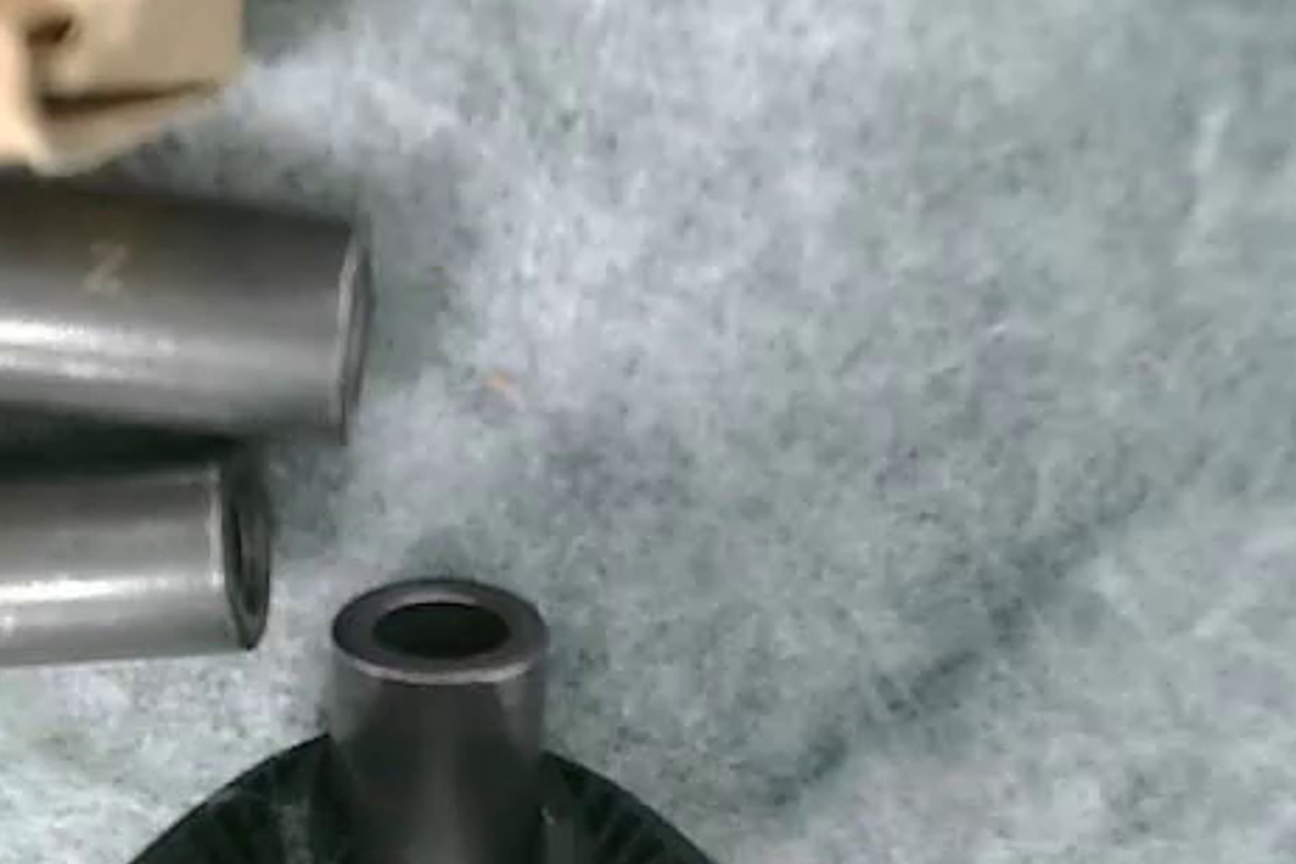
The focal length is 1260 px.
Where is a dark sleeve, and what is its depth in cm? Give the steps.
Position in the image: (439, 708)
Opposite edges: (341, 796), (543, 783)
Size in the image = √((543 - 341)² + (796 - 783)²) = 202 px
True size ≈ 1.7 cm
Depth = focal length × true size / size in the image = 1260 × 1.7 / 202 = 10.6 cm
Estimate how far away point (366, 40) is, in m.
0.10
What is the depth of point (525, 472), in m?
0.11
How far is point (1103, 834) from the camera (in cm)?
12.3
